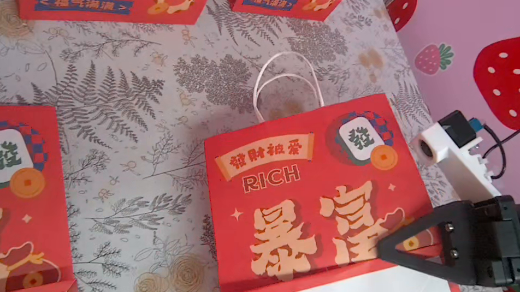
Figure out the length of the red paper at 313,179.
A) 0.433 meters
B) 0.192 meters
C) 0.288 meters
B)
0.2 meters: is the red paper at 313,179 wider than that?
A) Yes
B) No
B)
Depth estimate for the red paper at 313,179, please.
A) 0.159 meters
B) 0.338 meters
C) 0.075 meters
B)
